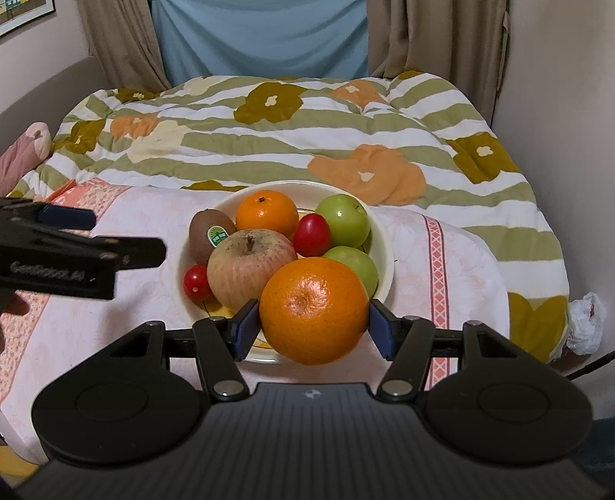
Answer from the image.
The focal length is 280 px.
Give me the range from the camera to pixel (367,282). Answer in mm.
212 mm.
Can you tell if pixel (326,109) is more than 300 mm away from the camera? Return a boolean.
True
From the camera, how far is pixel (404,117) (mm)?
754 mm.
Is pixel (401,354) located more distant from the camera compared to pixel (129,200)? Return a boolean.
False
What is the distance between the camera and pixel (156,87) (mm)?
1288 mm.
